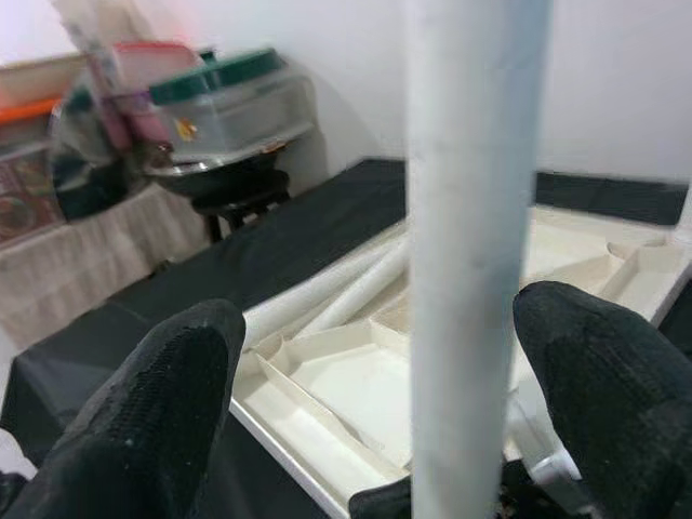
How far would I have to move to get from the surface at (125, 80) to the leg near (469, 261) in a straight line? No need to be exact. Tell me briefly.
Somewhere around 128 centimetres.

How far would I have to move to get from the surface at (591, 427) to the surface at (634, 234) in a straight line? No need to be exact. Tell me briefly.
Somewhere around 53 centimetres.

How far would I have to move to get from the surface at (159, 249) to the surface at (490, 438) in a straight line? No need to be exact. Tell me briefly.
Somewhere around 115 centimetres.

How far would I have to move to get from the surface at (260, 447) to the surface at (88, 420) in a straight line? No need to be exact. Tell me briefly.
Somewhere around 35 centimetres.

For this image, determine the depth of the surface at (88, 420). No need to be exact. Tell me briefly.
Looks like 6 centimetres.

Is the leg near (469, 261) less than 6 centimetres out from the lens? True or false?
false

which one closer to camera, the surface at (591, 427) or the surface at (159, 249)? Tell me briefly.
The surface at (591, 427) sits closer.

Depth reading at the surface at (125, 80)? No need to be exact. Tell me briefly.
Approximately 114 centimetres.

